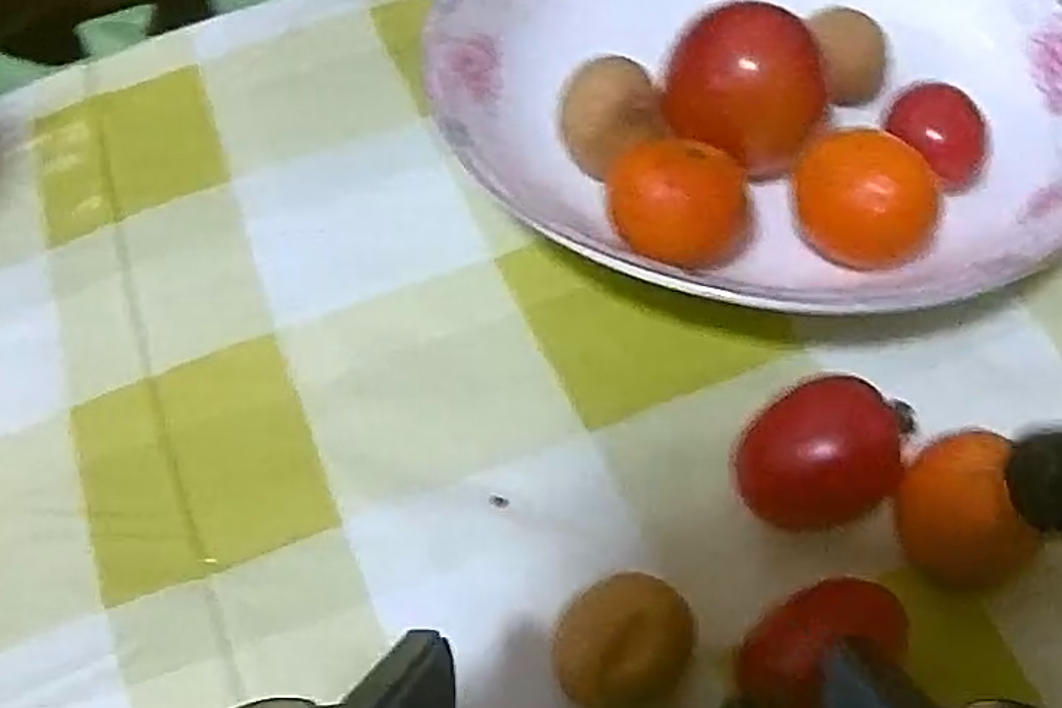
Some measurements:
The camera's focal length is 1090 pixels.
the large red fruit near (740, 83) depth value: 0.244 m
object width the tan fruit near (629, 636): 0.027 m
